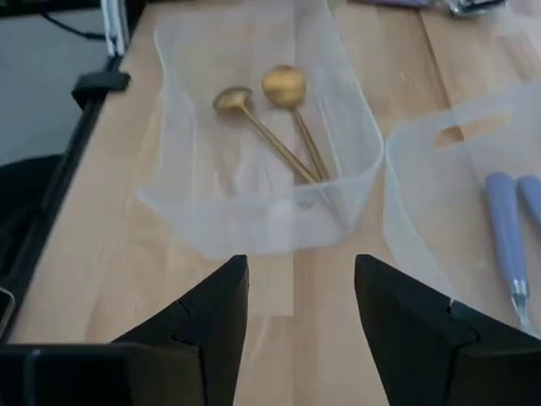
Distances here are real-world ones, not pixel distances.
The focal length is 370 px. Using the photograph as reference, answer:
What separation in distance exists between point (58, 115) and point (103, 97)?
1.296 m

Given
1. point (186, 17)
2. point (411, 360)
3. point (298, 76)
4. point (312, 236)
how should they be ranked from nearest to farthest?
point (411, 360) → point (312, 236) → point (298, 76) → point (186, 17)

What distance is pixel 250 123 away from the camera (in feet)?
1.128

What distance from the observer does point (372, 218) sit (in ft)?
0.892

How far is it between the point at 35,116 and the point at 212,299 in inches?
68.31

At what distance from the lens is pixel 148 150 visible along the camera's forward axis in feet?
1.116

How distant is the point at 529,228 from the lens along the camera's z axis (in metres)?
0.249

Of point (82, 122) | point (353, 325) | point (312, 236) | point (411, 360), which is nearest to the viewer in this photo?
point (411, 360)

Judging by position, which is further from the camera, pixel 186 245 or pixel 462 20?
pixel 462 20

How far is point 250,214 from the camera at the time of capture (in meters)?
0.247

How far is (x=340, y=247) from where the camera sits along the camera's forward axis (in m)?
0.262

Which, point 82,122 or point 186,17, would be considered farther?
point 186,17

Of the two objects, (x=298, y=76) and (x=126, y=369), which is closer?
(x=126, y=369)

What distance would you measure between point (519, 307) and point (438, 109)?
18.2 cm

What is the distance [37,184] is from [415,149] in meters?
0.336

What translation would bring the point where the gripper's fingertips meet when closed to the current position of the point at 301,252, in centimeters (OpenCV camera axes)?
(1.1, 1.6, 15.6)

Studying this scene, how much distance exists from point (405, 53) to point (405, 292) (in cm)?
36.2

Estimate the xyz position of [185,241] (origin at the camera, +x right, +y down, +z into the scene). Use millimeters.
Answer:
(-65, 30, 280)

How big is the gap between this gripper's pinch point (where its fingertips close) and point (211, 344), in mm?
52

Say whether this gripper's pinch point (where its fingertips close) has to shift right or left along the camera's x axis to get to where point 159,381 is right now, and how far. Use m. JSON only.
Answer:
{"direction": "left", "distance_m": 0.024}

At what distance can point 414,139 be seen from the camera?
1.016 ft

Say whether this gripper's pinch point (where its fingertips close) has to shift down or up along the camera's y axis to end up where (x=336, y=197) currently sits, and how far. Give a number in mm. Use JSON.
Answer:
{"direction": "up", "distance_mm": 22}

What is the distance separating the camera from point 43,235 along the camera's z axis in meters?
0.299

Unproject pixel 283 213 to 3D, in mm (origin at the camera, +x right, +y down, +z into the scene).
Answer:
(9, 7, 250)

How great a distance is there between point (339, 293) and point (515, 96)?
248 mm

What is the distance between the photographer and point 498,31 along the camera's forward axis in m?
0.379

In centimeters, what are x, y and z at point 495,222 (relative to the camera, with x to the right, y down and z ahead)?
(15.6, 1.4, 24.8)
